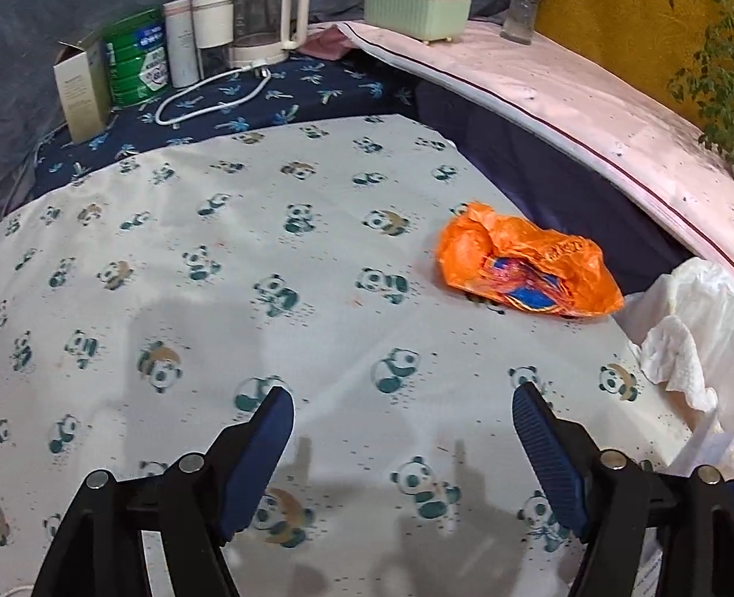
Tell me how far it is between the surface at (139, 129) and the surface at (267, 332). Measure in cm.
49.2 cm.
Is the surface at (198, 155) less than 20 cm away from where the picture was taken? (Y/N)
N.
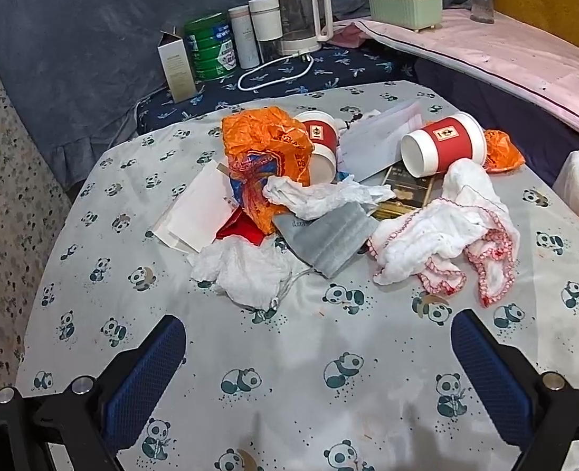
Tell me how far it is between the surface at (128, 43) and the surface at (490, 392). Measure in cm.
98.1 cm.
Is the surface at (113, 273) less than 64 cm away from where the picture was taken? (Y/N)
Y.
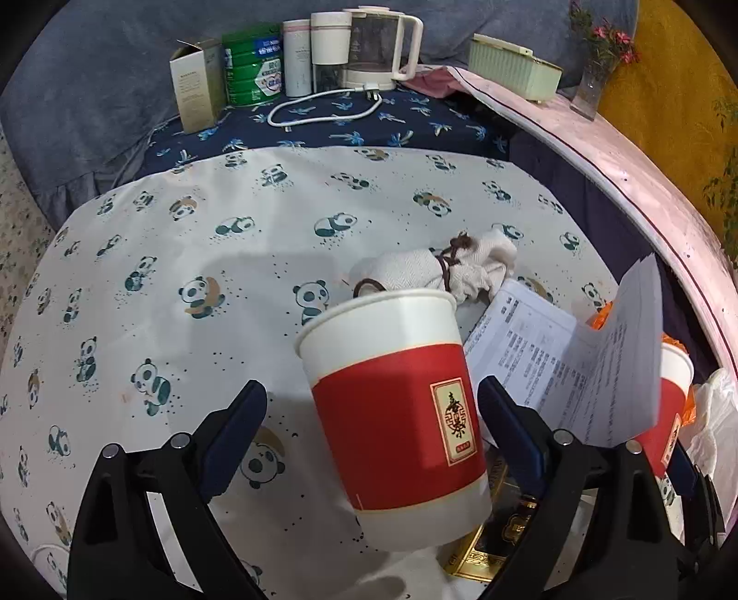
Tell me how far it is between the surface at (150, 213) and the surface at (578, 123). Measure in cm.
83.2 cm.
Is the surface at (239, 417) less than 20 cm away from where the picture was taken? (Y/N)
Y.
